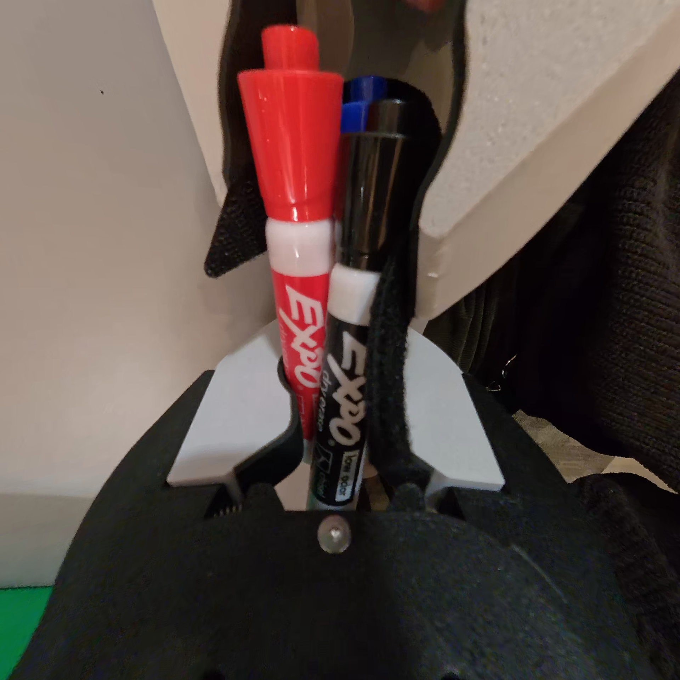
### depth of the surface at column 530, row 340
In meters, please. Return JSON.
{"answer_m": 0.250}

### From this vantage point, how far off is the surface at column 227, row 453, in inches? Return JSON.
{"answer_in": 2.7}

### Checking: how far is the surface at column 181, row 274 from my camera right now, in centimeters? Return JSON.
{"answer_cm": 13.4}

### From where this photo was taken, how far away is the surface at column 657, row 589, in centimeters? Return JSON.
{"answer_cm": 16.1}

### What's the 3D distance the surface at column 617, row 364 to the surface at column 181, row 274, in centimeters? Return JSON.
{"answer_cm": 26.5}

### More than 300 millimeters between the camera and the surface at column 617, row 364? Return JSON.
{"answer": false}

